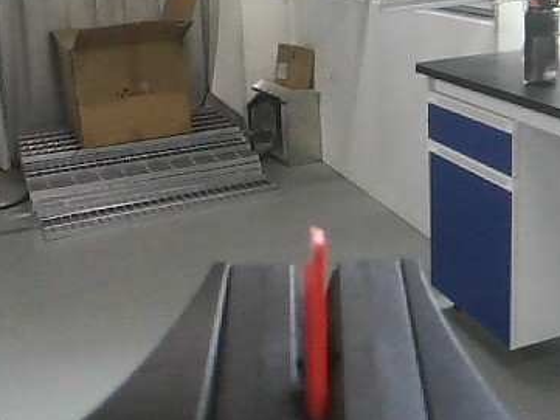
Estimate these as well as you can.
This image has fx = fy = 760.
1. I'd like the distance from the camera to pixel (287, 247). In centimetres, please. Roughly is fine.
about 272cm
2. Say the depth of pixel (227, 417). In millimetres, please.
about 81mm
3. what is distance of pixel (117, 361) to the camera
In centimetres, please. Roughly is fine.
about 211cm
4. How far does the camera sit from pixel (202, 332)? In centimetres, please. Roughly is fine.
about 9cm
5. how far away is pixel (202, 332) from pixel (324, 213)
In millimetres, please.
about 2920mm
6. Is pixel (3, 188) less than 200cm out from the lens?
no
